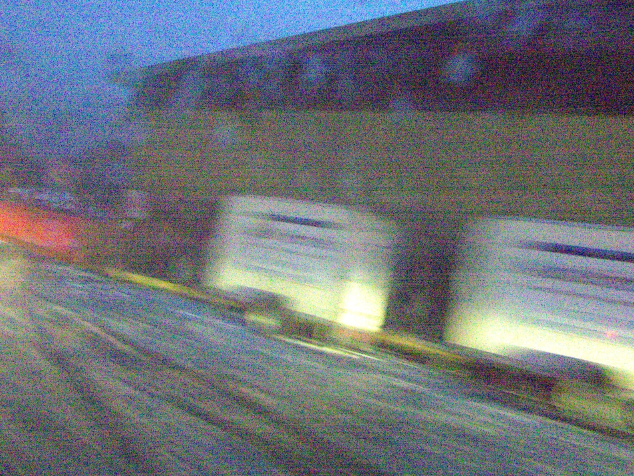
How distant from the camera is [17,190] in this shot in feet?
202

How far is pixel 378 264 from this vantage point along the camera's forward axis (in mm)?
6593

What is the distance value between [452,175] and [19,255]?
15.1 m

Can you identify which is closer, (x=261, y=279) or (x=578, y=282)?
(x=578, y=282)

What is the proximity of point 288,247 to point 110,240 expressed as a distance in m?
8.09

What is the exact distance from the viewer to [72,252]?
13.6m

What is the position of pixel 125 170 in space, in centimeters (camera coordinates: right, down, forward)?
(-585, -199, 1239)

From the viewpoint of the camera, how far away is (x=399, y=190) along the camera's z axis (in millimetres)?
8070

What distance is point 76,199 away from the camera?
66866mm

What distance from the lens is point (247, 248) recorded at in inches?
290

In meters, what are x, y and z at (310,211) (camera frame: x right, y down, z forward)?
(-0.11, -0.44, 6.77)

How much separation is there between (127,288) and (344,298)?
22.4ft

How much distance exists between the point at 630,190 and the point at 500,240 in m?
2.83

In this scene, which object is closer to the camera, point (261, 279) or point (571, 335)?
point (571, 335)

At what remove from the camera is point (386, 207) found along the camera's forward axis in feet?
26.8

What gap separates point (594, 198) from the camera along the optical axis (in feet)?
21.2

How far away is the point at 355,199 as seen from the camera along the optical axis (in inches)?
337

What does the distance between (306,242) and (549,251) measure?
3.62 meters

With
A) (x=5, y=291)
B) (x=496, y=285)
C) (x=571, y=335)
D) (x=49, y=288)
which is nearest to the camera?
(x=571, y=335)

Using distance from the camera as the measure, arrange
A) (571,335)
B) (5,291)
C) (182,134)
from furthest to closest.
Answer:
(182,134), (5,291), (571,335)

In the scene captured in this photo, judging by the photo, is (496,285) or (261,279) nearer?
(496,285)

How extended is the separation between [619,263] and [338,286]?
147 inches

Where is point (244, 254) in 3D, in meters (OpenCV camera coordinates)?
(-1.35, 0.30, 7.40)
